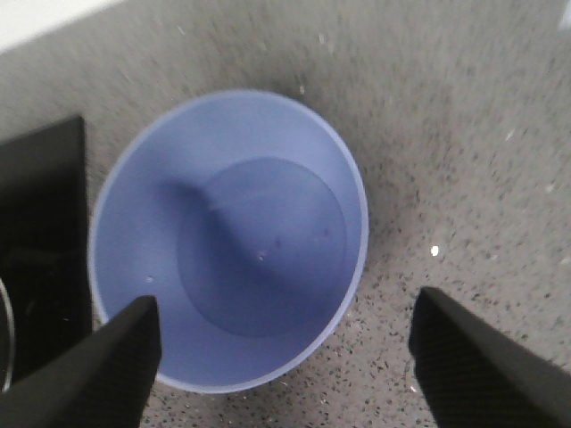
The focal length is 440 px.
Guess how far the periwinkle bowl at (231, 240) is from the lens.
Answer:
around 11.3 in
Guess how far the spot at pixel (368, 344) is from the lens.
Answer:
around 9.7 in
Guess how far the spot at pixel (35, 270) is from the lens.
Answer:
around 12.8 in
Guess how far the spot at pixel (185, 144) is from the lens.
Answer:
around 10.6 in
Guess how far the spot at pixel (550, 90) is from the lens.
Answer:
around 9.9 in
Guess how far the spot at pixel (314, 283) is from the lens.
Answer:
around 10.3 in
